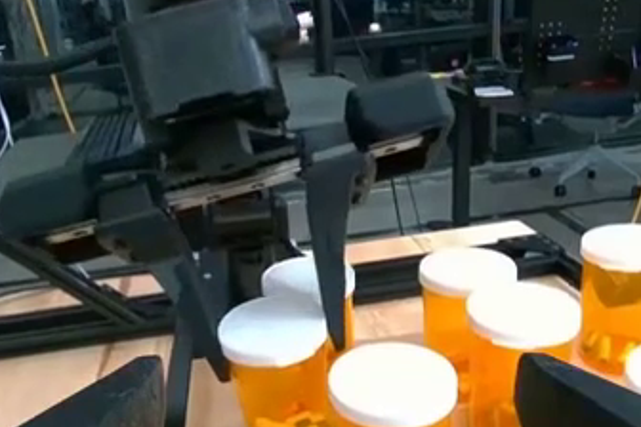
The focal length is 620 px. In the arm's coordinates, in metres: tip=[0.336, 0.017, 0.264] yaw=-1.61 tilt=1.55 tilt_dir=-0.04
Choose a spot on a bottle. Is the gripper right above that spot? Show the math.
Bottle: at (277, 387)
Spot straight below the gripper: below the image
Gap right in the image ≈ -0.024 m
Gap up in the image ≈ 0.126 m
Image right, in the arm's axes = (cos(yaw), sin(yaw)) = (cos(-1.61), sin(-1.61)) = (-0.039, -0.999)
Image up, in the arm's axes = (-sin(yaw), cos(yaw)) = (0.999, -0.039)
Move = gap right · image right + gap up · image up = -0.024 · (-0.039, -0.999) + 0.126 · (0.999, -0.039) = (0.127, 0.019) m
Goal = tip + move = (0.336, 0.017) + (0.127, 0.019) = (0.463, 0.036) m
Length of the move = √(0.127² + 0.019²) = 0.128 m
Lined up (within 0.02 m)? 0.128 ≥ 0.02, so no
